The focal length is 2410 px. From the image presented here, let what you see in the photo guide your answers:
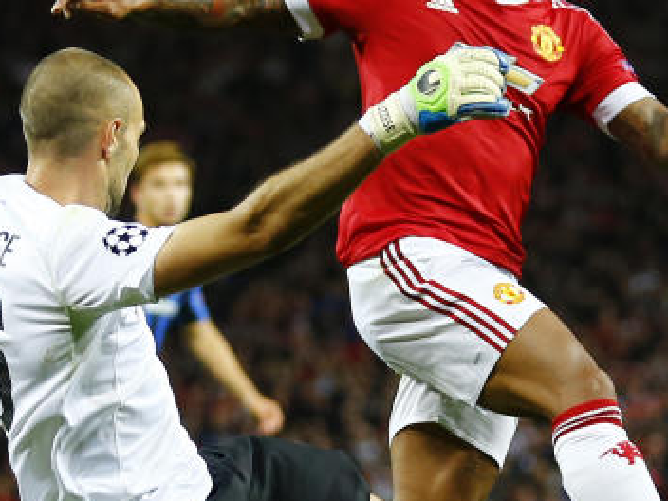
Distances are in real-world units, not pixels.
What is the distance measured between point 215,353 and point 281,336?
61.4 ft

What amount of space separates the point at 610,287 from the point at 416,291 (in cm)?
2399

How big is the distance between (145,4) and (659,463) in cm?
2080

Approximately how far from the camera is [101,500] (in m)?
5.72

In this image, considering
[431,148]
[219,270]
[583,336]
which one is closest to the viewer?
[219,270]

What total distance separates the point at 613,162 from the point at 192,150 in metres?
5.84

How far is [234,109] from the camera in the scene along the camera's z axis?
34.5m

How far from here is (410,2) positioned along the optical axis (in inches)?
288

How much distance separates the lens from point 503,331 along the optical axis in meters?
6.73

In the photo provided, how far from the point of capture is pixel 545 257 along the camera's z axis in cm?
3125

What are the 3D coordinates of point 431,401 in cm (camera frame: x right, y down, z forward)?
(29, 45, 713)

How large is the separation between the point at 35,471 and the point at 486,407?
5.04 ft

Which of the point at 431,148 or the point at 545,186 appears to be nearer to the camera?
the point at 431,148

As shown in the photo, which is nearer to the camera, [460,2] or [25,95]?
[25,95]

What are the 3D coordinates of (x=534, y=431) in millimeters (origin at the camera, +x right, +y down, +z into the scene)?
(2336, 2115, 28029)

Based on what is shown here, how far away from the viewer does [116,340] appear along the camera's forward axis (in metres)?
5.81

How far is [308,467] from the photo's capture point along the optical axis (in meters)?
6.08

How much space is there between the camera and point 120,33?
36161 millimetres

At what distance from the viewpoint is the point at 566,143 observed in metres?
33.4

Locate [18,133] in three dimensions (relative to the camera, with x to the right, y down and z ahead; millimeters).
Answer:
(-4505, -1663, 34374)

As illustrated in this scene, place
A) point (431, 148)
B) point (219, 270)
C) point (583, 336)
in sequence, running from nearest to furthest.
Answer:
point (219, 270) < point (431, 148) < point (583, 336)

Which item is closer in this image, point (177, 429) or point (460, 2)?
point (177, 429)

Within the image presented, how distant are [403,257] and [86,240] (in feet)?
5.08
